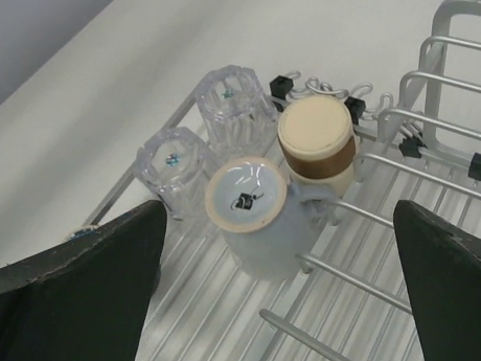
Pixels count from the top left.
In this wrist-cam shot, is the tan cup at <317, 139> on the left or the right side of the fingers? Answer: right
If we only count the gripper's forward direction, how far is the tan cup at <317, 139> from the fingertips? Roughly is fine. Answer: 15 cm
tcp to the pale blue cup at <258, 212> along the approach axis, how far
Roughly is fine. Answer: 8 cm
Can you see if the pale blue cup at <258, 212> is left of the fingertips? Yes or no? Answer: yes
